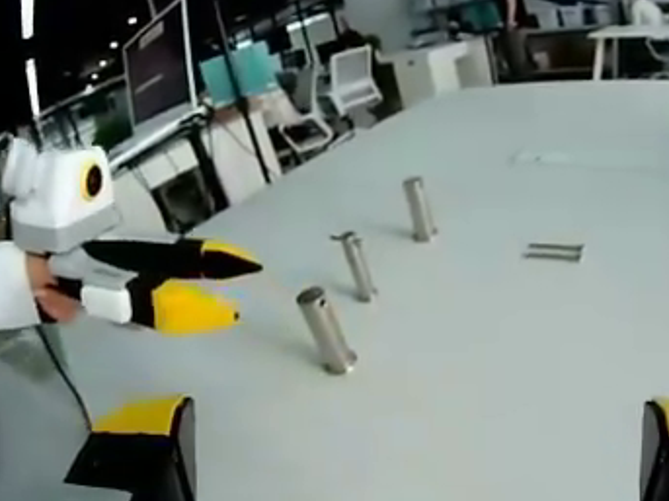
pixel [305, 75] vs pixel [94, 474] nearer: pixel [94, 474]
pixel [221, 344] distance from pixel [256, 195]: 417 mm
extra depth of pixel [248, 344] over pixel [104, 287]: 129 mm
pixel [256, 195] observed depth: 738 mm
